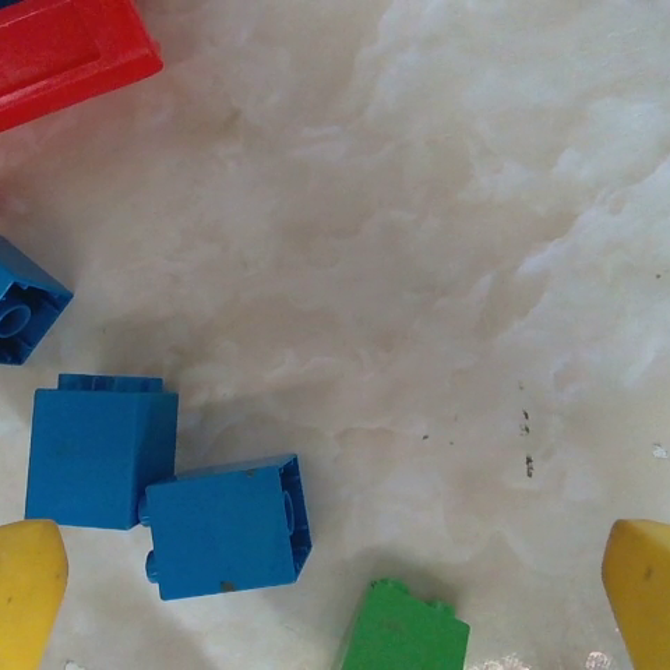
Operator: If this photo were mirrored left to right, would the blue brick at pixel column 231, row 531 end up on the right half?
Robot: yes
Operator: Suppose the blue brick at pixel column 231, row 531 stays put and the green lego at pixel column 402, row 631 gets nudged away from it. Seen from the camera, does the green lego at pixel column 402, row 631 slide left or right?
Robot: right
